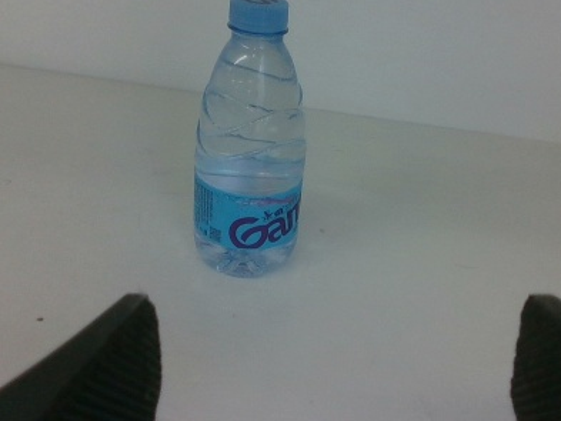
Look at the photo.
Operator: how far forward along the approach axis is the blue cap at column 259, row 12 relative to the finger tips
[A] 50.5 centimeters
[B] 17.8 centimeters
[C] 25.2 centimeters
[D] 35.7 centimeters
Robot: C
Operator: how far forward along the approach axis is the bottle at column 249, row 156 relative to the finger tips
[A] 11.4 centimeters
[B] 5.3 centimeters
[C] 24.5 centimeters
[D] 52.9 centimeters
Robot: C
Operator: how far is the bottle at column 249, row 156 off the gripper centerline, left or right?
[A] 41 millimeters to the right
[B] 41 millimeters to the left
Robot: B
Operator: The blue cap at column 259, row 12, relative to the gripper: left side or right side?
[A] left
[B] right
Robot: A
